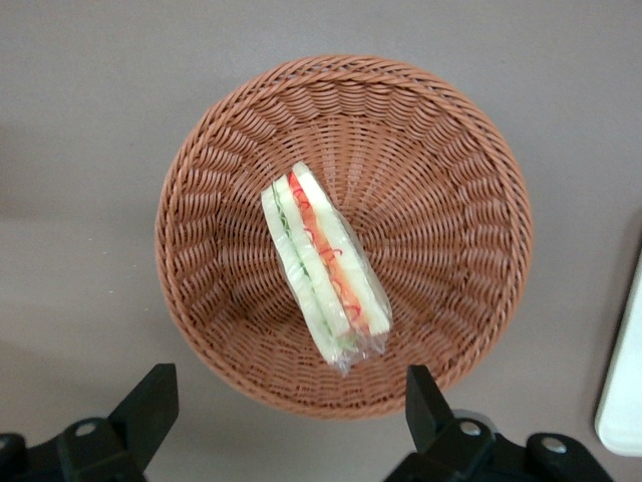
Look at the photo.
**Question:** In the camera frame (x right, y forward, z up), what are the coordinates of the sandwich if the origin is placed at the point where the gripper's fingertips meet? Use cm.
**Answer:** (1.2, 10.0, 4.3)

